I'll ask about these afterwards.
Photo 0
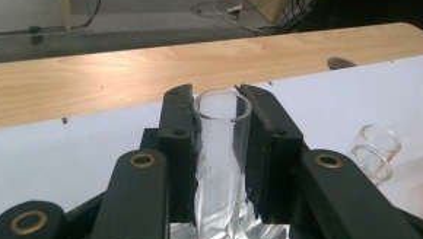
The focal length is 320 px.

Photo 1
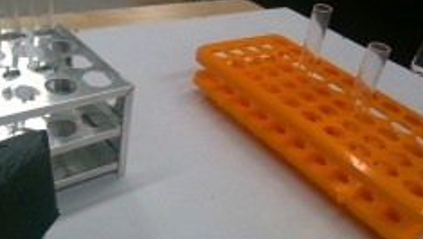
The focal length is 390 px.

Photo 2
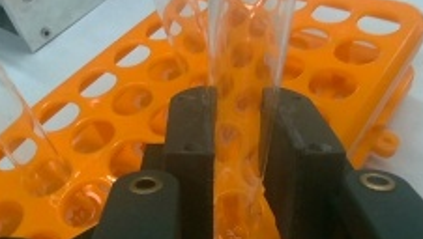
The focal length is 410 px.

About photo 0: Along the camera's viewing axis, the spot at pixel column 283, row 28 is 5.1 feet out.
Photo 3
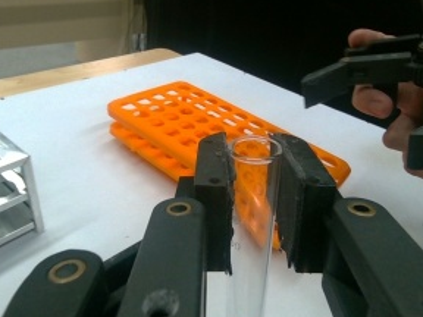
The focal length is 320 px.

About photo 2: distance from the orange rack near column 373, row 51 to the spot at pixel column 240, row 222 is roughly 0.3 feet
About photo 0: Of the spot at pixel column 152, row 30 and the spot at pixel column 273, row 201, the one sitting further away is the spot at pixel column 152, row 30.
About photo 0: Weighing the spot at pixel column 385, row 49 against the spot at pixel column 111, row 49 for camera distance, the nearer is the spot at pixel column 385, row 49.
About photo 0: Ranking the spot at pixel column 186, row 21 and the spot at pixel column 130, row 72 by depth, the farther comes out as the spot at pixel column 186, row 21.
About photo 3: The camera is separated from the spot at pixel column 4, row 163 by 0.7 feet.
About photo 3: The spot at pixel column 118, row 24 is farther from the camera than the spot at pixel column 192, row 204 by 5.6 feet.
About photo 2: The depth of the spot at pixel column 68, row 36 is 1.0 feet.
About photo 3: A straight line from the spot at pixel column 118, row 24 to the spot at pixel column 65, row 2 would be 1.0 feet long.
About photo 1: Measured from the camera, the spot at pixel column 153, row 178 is 0.9 feet away.
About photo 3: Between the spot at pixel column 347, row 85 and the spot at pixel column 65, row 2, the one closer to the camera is the spot at pixel column 347, row 85.
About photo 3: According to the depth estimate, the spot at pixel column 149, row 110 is 1.1 feet from the camera.
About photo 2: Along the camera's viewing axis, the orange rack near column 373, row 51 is 0.6 feet out.
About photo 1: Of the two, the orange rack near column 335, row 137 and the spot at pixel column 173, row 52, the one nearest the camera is the orange rack near column 335, row 137.
